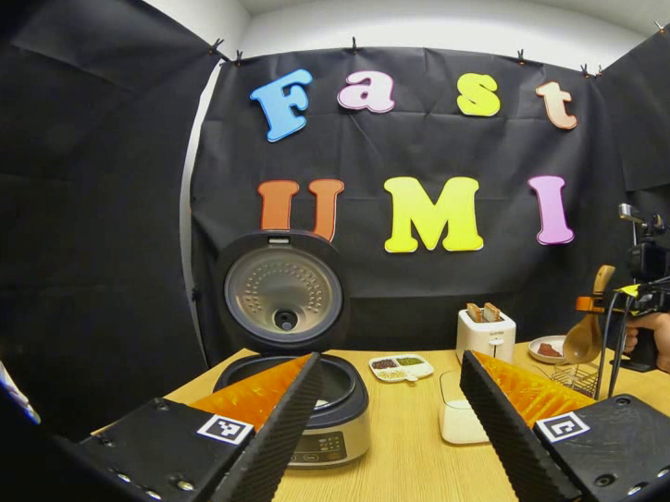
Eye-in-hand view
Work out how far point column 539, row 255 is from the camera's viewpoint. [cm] approx. 79.0 cm
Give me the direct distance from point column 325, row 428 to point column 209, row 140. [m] approx. 1.125 m
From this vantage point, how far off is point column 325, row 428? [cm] approx. 28.0 cm
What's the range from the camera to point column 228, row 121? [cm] approx. 101.6 cm
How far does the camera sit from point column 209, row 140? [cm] approx. 101.3 cm
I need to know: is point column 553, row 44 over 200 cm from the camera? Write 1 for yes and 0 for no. 0
